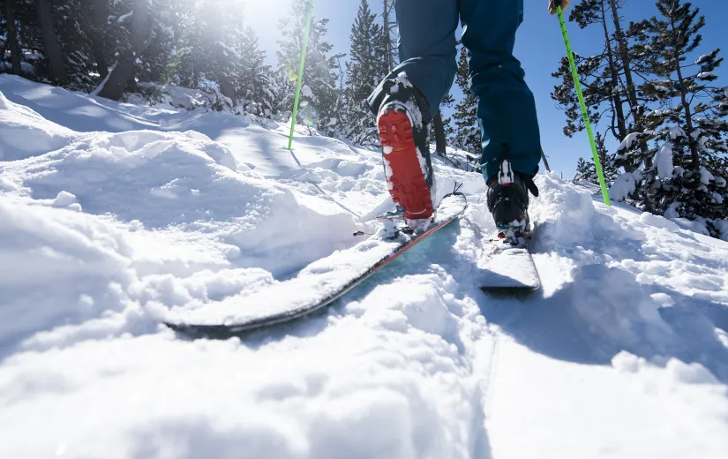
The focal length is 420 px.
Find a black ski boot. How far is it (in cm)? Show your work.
Pixel: (510, 201)
Edges: (506, 160), (514, 240)
Apparent span = √((514 - 506)² + (240 - 160)²) = 80 px
Actual span ≈ 25.8 cm
Depth = focal length · actual span / apparent span = 420 · 25.8 / 80 = 135.4 cm
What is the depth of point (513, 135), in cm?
136.8
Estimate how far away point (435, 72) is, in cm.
143.2
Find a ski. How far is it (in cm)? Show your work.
Pixel: (311, 281)
Edges: (179, 331), (465, 206)
Apparent span = √((465 - 179)² + (331 - 206)²) = 312 px
Actual span ≈ 72.2 cm
Depth = focal length · actual span / apparent span = 420 · 72.2 / 312 = 97.2 cm
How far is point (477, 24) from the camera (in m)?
1.430
